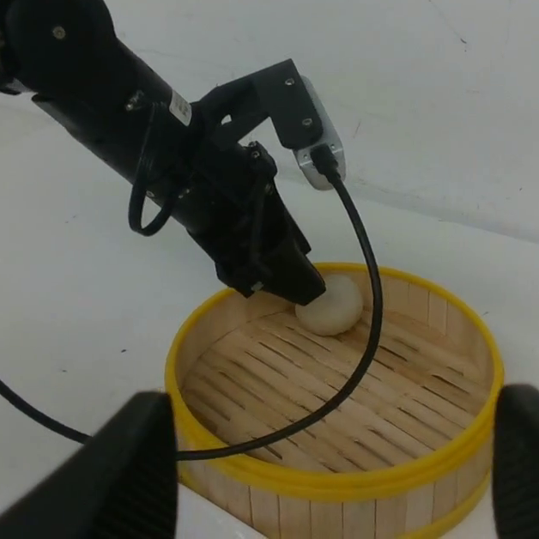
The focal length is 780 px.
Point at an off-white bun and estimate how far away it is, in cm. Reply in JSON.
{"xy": [328, 317], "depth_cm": 59.1}
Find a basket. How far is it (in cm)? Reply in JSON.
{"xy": [384, 469], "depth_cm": 44.3}
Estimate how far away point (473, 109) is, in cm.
76.4
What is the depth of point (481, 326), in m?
0.551
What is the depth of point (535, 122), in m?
0.734
